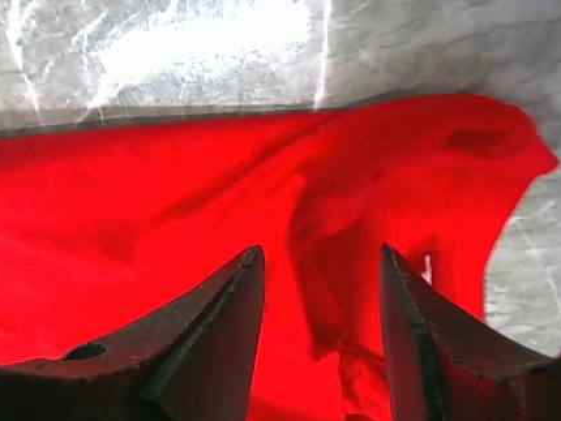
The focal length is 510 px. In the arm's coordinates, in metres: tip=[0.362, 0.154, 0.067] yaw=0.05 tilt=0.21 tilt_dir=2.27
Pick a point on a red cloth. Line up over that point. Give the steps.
Red cloth: at (50, 240)
Where the gripper would land: (340, 166)
Error right in the picture ≈ -0.121 m
Error up in the picture ≈ -0.041 m
Picture right, in the arm's axes = (cos(yaw), sin(yaw)) = (cos(0.05), sin(0.05)) = (0.999, 0.050)
Picture up, in the arm's axes = (-sin(yaw), cos(yaw)) = (-0.050, 0.999)
Move = error right × picture right + error up × picture up = -0.121 × (0.999, 0.050) + (-0.041) × (-0.050, 0.999) = (-0.119, -0.047) m
Target = tip + move = (0.362, 0.154) + (-0.119, -0.047) = (0.243, 0.107) m
Length of the move = √((-0.119)² + (-0.047)²) = 0.128 m
Lined up already (within 0.02 m)? 0.128 ≥ 0.02, so no
